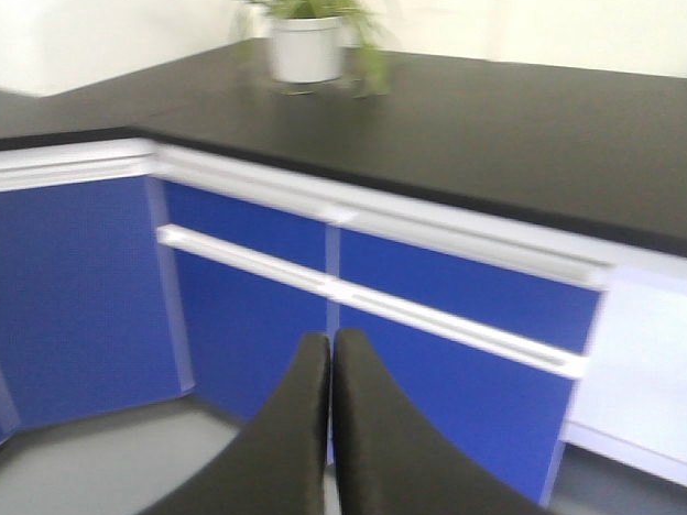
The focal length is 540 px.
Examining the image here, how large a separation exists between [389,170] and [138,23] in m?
0.83

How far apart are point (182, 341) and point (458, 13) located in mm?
1017

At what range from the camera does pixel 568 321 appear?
73.7cm

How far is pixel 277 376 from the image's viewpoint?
1.14m

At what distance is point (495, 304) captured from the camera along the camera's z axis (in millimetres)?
780

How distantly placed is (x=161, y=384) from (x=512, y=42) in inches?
45.96

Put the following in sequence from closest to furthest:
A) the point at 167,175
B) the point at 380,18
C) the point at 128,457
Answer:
the point at 167,175, the point at 128,457, the point at 380,18

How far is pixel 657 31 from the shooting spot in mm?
1122

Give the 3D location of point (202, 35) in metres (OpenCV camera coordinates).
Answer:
(-0.377, -0.593, 1.422)

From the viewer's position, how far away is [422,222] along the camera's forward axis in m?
0.76

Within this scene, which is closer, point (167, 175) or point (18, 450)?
point (167, 175)

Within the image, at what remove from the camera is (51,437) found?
1331 mm

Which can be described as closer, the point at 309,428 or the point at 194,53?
the point at 309,428

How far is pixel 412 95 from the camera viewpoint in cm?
107.9

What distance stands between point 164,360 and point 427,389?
670 mm

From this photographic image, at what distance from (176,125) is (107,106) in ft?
0.71

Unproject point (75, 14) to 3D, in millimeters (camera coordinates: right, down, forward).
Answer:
(-557, -505, 1102)

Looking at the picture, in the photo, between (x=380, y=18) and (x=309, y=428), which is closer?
(x=309, y=428)

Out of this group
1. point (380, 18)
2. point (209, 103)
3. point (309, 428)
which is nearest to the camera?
point (309, 428)

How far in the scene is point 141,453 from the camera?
1.28m

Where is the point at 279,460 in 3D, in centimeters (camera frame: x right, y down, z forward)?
(-0.8, 2.6, 7.1)

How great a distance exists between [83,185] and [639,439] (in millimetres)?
1136

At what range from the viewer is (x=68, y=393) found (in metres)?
1.24
